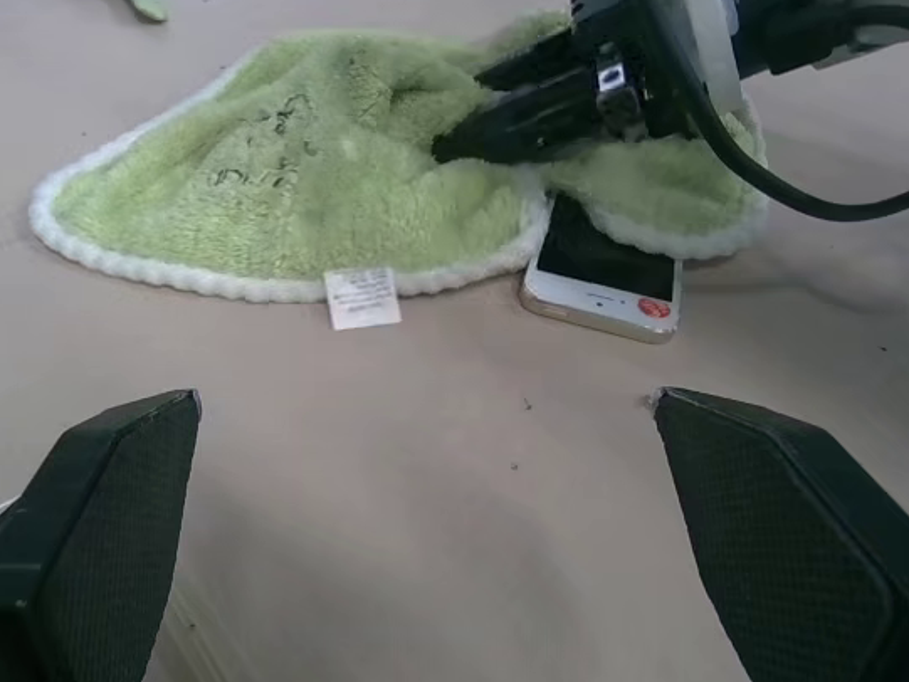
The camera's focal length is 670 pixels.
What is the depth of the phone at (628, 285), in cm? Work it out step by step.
Physical size ~ 5.2 cm
Opposite edges: (542, 250), (679, 306)
Apparent size = sqrt((679 - 542)**2 + (306 - 250)**2) = 148 px
Depth = focal length * physical size / apparent size = 670 * 5.2 / 148 = 23.5 cm
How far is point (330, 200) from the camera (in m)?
0.255
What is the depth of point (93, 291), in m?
0.231
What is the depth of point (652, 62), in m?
0.209
